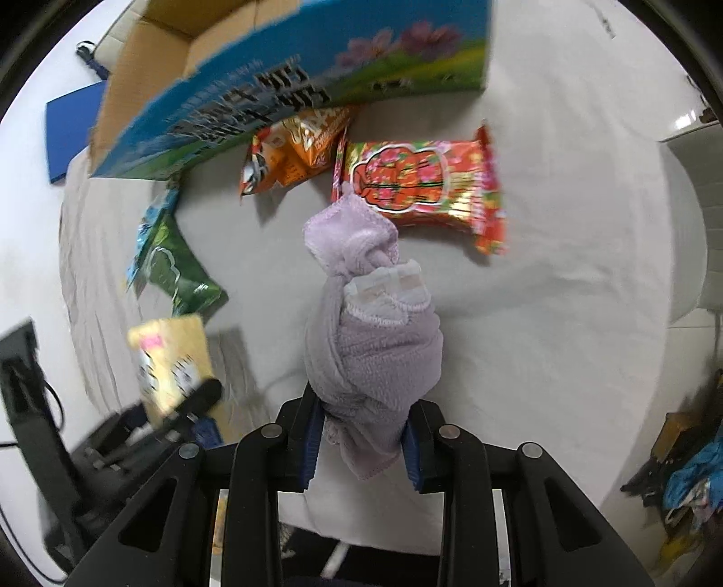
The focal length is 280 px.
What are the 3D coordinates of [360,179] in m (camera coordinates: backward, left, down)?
(-0.161, 0.001, -0.077)

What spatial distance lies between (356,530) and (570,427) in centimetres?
22.6

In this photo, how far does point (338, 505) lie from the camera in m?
0.218

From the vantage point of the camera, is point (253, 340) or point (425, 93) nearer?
point (425, 93)

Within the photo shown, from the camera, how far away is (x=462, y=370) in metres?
0.164

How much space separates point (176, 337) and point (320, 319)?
12.8 cm

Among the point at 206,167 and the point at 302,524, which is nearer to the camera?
the point at 206,167

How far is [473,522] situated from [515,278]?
5.45 inches

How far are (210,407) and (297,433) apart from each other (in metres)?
0.107

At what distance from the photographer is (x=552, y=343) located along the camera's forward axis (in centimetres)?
14.4

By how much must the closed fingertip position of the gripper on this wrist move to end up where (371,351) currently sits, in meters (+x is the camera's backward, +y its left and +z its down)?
(0.046, -0.002, -0.023)

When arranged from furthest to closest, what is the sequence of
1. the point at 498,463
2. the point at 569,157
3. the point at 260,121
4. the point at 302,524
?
1. the point at 302,524
2. the point at 260,121
3. the point at 569,157
4. the point at 498,463

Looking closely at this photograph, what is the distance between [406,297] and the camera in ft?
0.275

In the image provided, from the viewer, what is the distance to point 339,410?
0.306ft

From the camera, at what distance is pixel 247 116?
166 mm

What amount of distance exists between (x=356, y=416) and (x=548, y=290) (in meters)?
0.133

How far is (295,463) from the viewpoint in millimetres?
67

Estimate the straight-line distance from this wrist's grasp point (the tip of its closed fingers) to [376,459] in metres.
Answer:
0.039

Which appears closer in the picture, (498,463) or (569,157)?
(498,463)

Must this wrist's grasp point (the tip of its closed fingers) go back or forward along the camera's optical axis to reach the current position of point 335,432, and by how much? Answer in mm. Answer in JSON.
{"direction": "back", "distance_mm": 27}

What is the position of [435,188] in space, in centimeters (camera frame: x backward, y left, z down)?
(-14.6, -4.2, -6.6)

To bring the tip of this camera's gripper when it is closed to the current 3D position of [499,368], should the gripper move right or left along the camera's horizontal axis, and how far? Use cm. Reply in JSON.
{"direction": "right", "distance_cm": 8.4}

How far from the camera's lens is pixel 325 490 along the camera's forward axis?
0.713 feet

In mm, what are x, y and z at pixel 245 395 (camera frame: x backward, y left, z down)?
(-221, 103, 80)

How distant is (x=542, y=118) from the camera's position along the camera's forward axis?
12.2 centimetres

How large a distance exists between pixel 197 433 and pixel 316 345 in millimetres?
115

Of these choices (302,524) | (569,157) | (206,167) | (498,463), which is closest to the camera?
(498,463)
